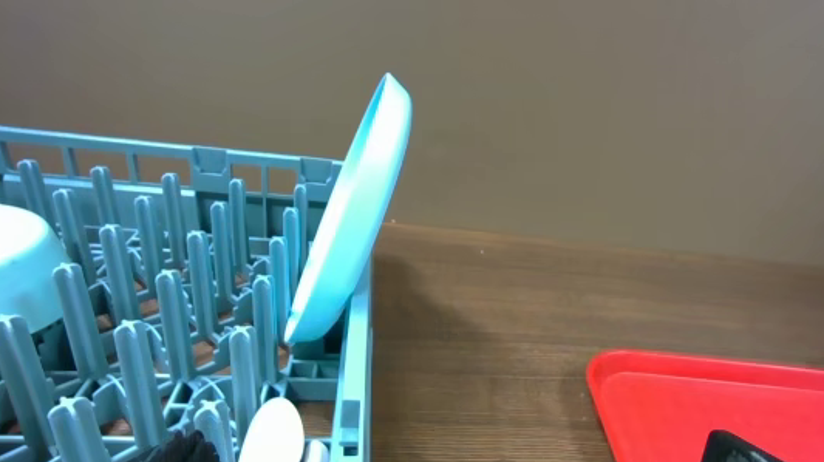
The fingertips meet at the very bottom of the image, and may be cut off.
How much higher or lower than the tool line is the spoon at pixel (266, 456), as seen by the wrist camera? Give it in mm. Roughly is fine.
down 113

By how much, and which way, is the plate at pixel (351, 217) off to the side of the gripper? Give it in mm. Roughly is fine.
left 55

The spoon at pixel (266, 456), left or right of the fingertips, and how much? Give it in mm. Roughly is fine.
left 94

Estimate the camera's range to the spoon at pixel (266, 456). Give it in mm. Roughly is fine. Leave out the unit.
245

